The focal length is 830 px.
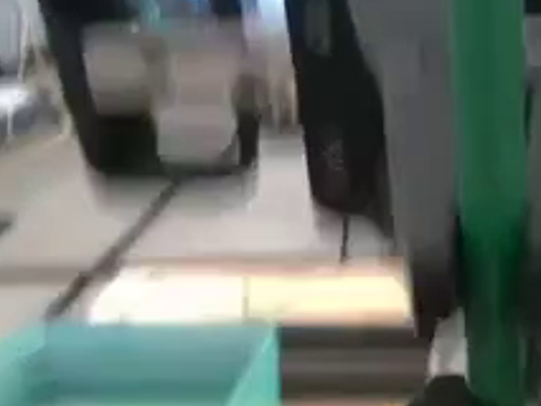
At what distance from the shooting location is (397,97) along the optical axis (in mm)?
118

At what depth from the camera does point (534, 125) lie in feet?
0.350

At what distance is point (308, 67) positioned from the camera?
0.494 feet

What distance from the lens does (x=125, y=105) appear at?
0.181m

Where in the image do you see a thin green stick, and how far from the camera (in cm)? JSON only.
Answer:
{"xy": [486, 112], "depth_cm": 8.4}

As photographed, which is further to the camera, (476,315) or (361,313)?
(361,313)

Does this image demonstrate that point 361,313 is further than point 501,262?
Yes

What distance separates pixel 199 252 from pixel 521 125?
2864mm

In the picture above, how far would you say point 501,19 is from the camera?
0.265 feet

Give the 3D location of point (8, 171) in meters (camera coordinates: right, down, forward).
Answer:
(-1.166, -0.133, 4.084)

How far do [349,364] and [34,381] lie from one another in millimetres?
209

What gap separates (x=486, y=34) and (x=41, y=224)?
3436mm

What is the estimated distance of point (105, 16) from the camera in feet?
0.584

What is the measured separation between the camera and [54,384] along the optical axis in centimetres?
57.9

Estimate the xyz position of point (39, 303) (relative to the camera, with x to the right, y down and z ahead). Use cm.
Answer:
(-71.2, 32.3, 276.4)

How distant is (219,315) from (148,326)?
102 mm

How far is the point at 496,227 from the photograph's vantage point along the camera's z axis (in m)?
0.089

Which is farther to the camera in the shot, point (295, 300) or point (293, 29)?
point (295, 300)
